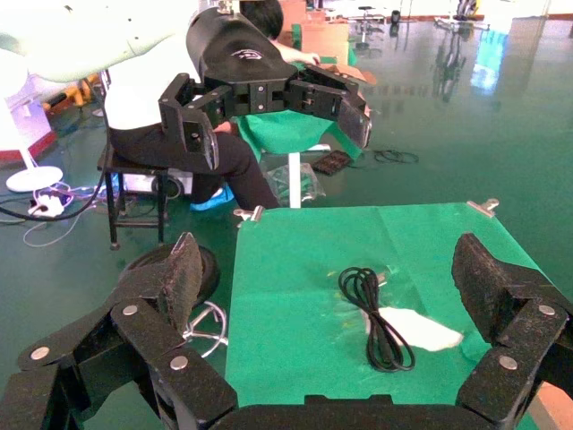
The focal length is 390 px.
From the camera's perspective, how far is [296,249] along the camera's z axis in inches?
31.45

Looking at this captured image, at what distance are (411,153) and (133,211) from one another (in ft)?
5.846

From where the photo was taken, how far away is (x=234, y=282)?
2.360ft

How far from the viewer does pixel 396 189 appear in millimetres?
2277

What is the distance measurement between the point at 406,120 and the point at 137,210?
2.141 m

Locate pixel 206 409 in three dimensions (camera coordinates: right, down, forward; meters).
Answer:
(-0.014, 0.035, 0.070)

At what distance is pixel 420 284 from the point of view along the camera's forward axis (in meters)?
0.703

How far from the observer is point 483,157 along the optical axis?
2.528 m

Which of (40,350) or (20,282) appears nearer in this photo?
(40,350)

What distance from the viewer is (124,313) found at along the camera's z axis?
98 millimetres

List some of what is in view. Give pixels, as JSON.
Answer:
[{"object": "power cord", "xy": [376, 317]}]

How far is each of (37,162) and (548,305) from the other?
311.7 cm

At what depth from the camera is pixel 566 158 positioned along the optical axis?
246.0 cm

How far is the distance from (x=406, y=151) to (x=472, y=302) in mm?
2684

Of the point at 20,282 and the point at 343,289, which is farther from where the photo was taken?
the point at 20,282

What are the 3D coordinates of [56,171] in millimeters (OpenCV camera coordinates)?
(-1430, -270, 2472)

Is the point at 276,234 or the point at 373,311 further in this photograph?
the point at 276,234

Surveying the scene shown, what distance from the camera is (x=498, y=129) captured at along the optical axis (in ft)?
9.462
